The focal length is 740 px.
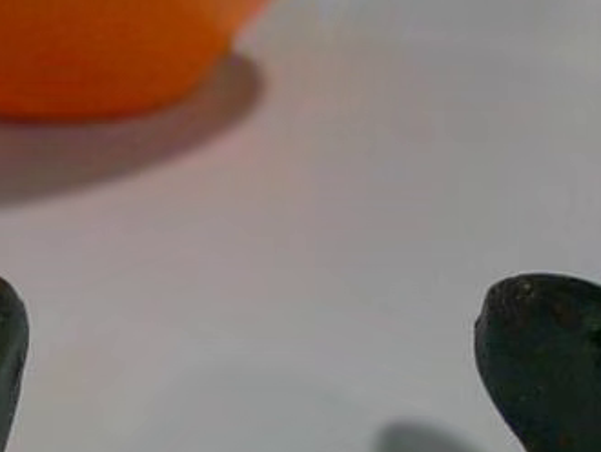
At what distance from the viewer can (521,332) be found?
3.79 inches

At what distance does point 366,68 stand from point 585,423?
0.229 meters

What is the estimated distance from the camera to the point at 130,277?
0.159m

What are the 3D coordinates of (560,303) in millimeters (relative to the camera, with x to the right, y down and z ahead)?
(30, 9, 91)

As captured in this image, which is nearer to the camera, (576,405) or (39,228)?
(576,405)

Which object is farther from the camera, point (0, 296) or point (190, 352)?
point (190, 352)

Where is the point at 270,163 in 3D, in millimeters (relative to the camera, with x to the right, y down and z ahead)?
(-9, -18, 218)

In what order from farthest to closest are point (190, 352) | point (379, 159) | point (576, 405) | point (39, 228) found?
point (379, 159)
point (39, 228)
point (190, 352)
point (576, 405)

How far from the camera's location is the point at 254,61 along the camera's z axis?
0.304 metres

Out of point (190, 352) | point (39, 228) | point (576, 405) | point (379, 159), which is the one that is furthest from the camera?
point (379, 159)

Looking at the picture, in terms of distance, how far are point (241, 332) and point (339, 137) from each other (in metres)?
0.107

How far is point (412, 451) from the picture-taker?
0.120 meters

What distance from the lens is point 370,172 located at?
21.3cm

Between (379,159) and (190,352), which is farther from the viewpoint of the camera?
(379,159)

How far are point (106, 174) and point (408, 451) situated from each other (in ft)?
0.404

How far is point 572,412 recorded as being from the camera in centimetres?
8.5

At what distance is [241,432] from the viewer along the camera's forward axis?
12.0 centimetres

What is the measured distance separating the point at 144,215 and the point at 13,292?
0.090 meters

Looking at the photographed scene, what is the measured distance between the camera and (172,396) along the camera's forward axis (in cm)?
12.5

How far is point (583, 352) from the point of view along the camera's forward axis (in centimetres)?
8.3

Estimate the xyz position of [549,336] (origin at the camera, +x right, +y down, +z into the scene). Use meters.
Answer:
(0.029, 0.013, 0.090)

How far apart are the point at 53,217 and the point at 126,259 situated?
0.096ft
